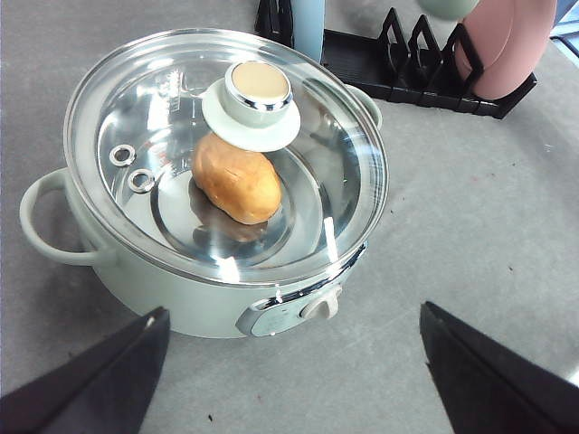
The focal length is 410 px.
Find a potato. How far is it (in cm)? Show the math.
Position in the image: (238, 178)
Edges: (196, 148), (277, 208)
Span in pixels = √((277 − 196)² + (208 − 148)²) = 101 px
True span ≈ 8.7 cm
Depth = focal length × true span / span in pixels = 410 × 8.7 / 101 = 35.3 cm
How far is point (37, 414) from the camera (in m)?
0.072
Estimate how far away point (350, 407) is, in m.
0.376
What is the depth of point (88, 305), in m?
0.357
